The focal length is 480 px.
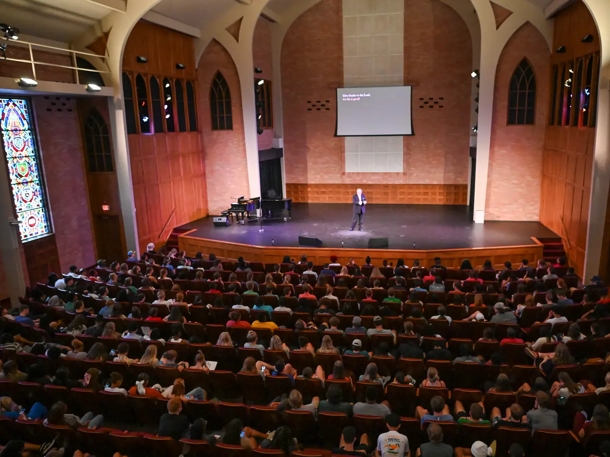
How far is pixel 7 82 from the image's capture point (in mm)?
9406

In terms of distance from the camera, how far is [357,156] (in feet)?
64.4

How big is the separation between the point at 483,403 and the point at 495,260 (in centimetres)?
800

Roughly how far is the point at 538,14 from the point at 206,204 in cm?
1240

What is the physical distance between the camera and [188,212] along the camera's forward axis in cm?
1672

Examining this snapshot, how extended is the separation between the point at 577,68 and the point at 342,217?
8130 mm

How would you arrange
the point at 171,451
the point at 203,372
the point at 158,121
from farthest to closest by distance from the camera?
the point at 158,121
the point at 203,372
the point at 171,451

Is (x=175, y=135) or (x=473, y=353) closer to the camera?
(x=473, y=353)

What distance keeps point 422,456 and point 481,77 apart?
13.5 meters

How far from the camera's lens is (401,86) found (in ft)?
59.9

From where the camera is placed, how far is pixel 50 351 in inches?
243

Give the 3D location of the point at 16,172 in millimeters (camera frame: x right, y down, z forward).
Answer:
(-6732, -1308, 11227)

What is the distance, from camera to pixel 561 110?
13.9 meters

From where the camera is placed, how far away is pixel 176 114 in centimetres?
1576

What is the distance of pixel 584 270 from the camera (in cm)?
1128

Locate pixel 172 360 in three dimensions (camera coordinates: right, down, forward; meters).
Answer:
(-1.63, 1.62, 5.89)

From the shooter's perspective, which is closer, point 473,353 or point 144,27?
point 473,353

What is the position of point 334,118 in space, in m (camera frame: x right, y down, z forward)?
(1.21, -4.44, 19.44)

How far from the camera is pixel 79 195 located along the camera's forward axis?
13219 mm

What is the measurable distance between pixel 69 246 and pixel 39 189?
5.76ft

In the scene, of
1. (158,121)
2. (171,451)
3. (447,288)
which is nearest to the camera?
(171,451)

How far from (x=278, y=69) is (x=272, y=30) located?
1527 millimetres

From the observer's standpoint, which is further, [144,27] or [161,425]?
[144,27]
